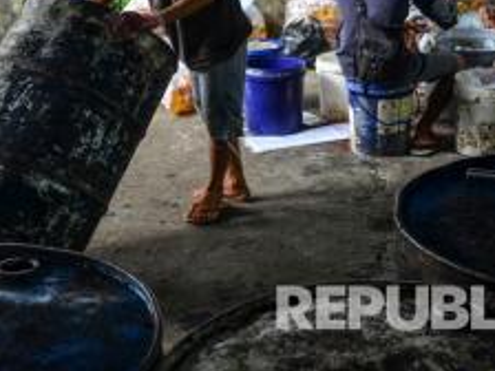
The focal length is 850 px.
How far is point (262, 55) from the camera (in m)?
6.479
